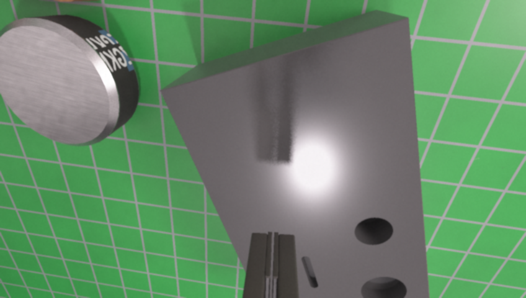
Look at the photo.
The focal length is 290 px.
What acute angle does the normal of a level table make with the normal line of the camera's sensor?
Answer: ~29 degrees.
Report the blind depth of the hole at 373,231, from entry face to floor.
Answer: ~2.0 centimetres.
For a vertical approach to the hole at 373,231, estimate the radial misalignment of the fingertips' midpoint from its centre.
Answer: ~6.3 centimetres.
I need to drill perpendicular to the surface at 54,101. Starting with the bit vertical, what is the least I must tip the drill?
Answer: ~0 degrees.
